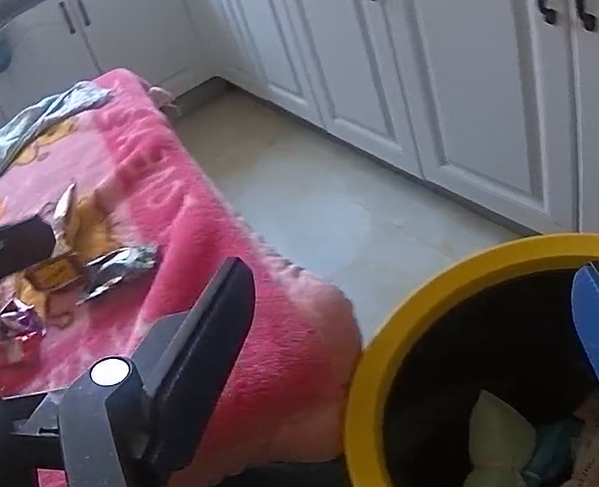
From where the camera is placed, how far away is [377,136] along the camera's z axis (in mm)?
1192

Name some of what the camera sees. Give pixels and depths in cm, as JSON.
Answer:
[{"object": "pink blanket", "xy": [216, 224], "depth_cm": 42.9}, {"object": "purple foil", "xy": [4, 325], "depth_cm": 39.7}, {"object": "pale wad", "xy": [498, 467], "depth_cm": 40.7}, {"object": "crinkled silver wrapper", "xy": [118, 264], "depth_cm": 41.3}]

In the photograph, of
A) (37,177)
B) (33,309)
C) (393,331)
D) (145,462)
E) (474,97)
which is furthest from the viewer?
(474,97)

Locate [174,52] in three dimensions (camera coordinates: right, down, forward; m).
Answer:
(-0.509, -0.710, 1.881)

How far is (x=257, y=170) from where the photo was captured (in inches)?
61.97

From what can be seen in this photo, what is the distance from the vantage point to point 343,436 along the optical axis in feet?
1.048

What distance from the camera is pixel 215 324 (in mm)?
110

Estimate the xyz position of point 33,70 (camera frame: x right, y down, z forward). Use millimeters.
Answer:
(-997, -553, 1627)

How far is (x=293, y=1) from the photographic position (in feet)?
3.682

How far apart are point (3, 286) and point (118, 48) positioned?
5.030 ft

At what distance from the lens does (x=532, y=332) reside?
39.9cm

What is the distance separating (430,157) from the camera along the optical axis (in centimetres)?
104.6

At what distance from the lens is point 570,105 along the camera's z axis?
25.12 inches

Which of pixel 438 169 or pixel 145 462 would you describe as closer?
pixel 145 462

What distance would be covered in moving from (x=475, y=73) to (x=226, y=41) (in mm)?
1161

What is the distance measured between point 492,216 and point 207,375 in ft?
3.469

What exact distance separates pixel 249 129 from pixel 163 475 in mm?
1752

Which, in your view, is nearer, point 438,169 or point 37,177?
point 37,177
